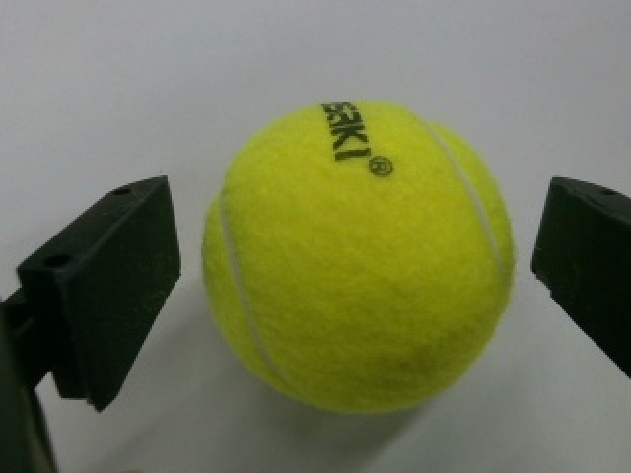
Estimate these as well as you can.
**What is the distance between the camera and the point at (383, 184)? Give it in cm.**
6.6 cm

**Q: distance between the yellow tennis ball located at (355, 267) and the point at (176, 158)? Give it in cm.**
9.8 cm

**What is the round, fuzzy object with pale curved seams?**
It is a tennis ball.

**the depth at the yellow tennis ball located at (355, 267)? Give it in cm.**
6.4 cm

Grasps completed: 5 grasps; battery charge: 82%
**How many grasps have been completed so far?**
5 grasps have been completed.

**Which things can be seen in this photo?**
A yellow-green tennis ball, two black gripper fingers and a pale grey surface are in view.

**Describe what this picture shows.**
A bright yellow-green tennis ball rests on a plain pale surface between the two black fingers of a gripper.

